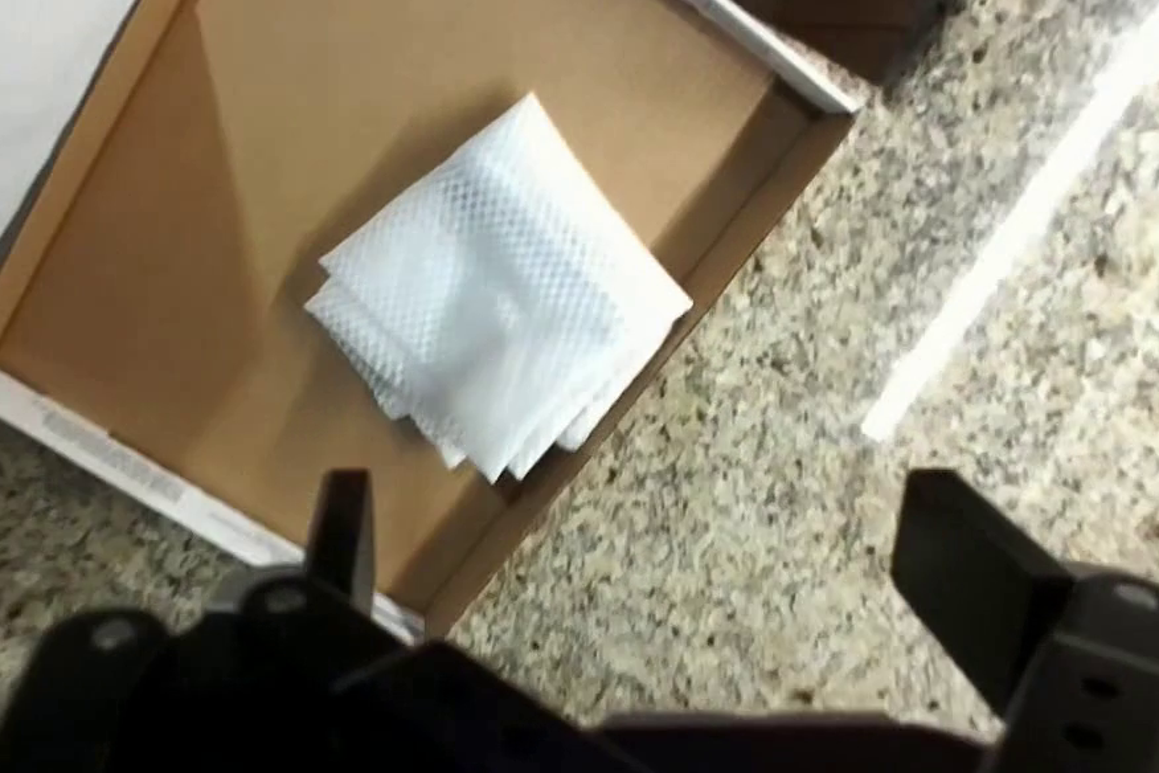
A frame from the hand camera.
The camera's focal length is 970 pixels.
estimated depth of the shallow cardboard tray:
542mm
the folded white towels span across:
174mm
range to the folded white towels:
524mm
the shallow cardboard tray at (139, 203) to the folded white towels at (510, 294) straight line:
213mm
